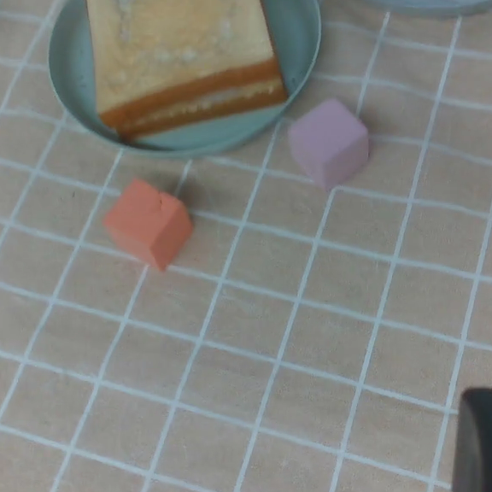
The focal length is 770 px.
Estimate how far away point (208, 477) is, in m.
0.416
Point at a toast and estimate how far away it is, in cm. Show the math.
Position in the image: (186, 64)
Edges: (94, 57), (265, 15)
Span in the image = √((265 - 94)² + (57 - 15)²) = 176 px
Physical span ≈ 11.4 cm
Depth = focal length × physical span / span in the image = 770 × 11.4 / 176 = 49.9 cm
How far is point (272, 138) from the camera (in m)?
0.505
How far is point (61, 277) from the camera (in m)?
0.480
